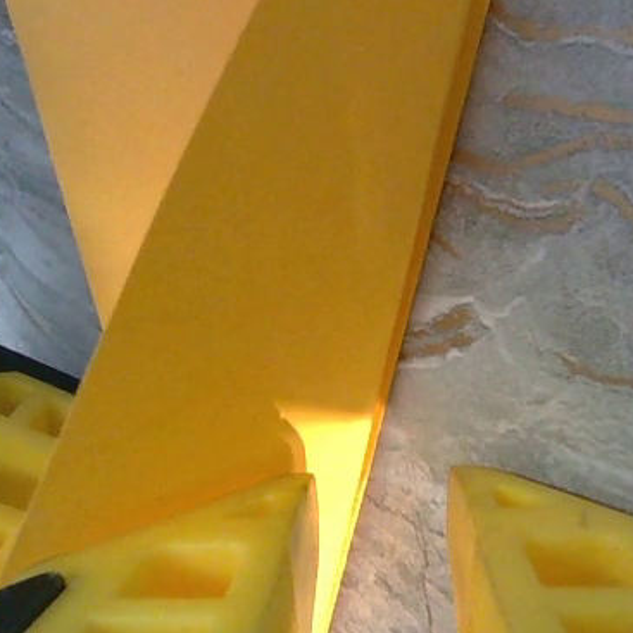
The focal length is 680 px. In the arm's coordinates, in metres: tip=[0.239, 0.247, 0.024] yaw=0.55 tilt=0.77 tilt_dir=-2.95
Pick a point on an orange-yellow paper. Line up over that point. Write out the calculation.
Orange-yellow paper: at (249, 83)
Where the gripper would land: (426, 475)
Gap right in the picture ~ -0.005 m
Gap up in the picture ~ 0.057 m
Picture right, in the arm's axes = (cos(yaw), sin(yaw)) = (cos(0.55), sin(0.55)) = (0.853, 0.523)
Picture up, in the arm's axes = (-sin(yaw), cos(yaw)) = (-0.523, 0.853)
Move = gap right * picture right + gap up * picture up = -0.005 * (0.853, 0.523) + 0.057 * (-0.523, 0.853) = (-0.034, 0.046) m
Goal = tip + move = (0.239, 0.247) + (-0.034, 0.046) = (0.205, 0.293) m
Length of the move = sqrt((-0.034)**2 + 0.046**2) = 0.057 m
Lined up to begin with (within 0.02 m)? 0.057 >= 0.02, so no
